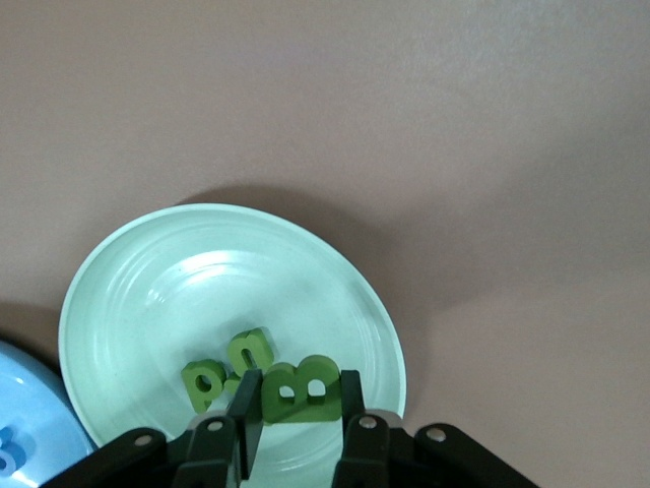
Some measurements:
### What is the Euclidean distance between the spot at (335, 380) and the spot at (261, 270)? Report lengths in millimeters.
About 91 millimeters

### Next, the distance between the spot at (157, 410) and the spot at (321, 103). Report lengths in millimeters.
About 213 millimeters

### Could you estimate how far the spot at (321, 103) is from the camera? Report lengths in millimeters.
About 201 millimeters

### How far does the spot at (261, 270) lie from the point of view of this shot? Report lengths in millimeters.
About 221 millimeters

